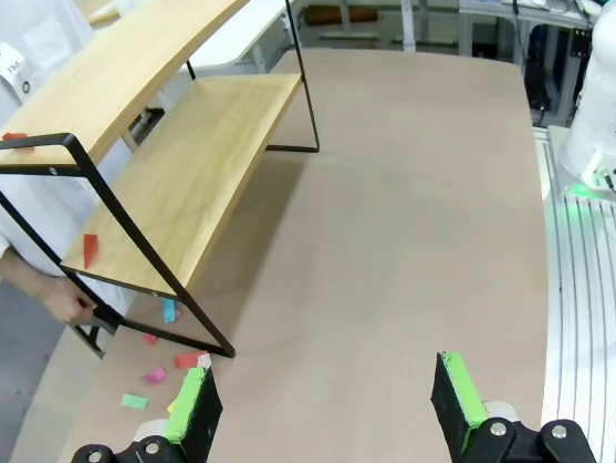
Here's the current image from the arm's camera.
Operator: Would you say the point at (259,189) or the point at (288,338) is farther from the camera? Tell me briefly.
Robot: Probably the point at (259,189).
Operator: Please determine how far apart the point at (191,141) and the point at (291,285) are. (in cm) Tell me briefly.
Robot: Close to 24.6 cm.
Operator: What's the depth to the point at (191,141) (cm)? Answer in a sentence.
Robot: The camera is 54.0 cm from the point at (191,141).
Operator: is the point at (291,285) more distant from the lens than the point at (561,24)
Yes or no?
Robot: no
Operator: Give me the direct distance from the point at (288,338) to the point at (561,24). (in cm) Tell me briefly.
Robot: 182.1 cm
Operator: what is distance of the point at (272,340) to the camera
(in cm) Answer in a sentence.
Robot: It's 50.7 cm away.
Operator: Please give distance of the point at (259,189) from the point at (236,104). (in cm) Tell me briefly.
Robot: Straight line: 16.3 cm.
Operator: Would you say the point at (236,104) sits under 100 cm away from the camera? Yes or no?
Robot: yes
